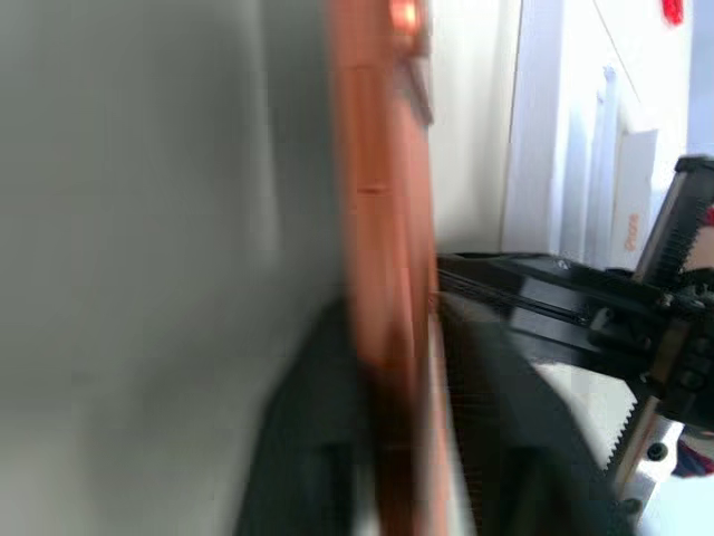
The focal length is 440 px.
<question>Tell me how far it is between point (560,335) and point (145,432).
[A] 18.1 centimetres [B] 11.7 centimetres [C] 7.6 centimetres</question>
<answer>[B] 11.7 centimetres</answer>
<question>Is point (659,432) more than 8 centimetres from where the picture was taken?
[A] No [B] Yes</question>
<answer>[B] Yes</answer>
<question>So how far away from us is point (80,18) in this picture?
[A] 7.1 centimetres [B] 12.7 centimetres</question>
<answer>[A] 7.1 centimetres</answer>
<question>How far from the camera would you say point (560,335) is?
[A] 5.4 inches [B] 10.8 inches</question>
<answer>[A] 5.4 inches</answer>
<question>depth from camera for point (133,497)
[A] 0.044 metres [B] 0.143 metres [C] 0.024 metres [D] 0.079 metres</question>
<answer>[D] 0.079 metres</answer>
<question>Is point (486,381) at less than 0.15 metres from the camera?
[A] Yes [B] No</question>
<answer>[A] Yes</answer>
